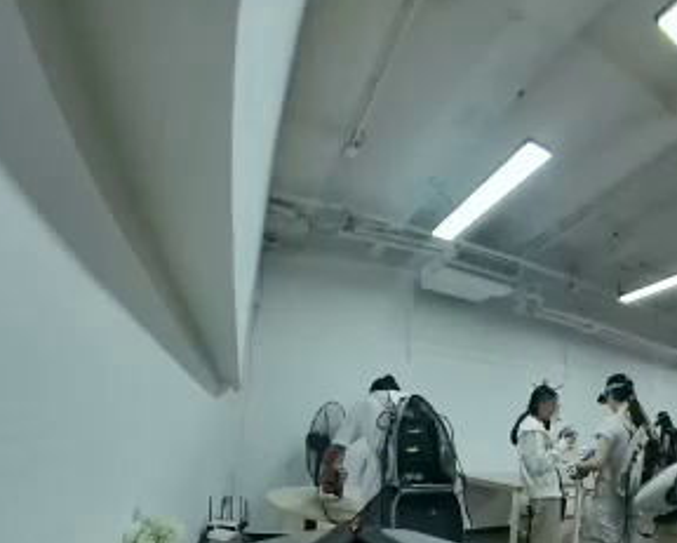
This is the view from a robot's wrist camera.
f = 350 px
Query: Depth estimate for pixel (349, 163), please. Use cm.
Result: 280.5 cm
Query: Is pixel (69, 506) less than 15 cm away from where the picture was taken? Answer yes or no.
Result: No
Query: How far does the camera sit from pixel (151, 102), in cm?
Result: 35.5 cm
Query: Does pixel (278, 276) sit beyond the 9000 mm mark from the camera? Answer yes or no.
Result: No
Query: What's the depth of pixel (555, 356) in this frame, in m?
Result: 4.193 m
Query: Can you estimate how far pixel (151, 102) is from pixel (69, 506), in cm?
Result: 50.2 cm
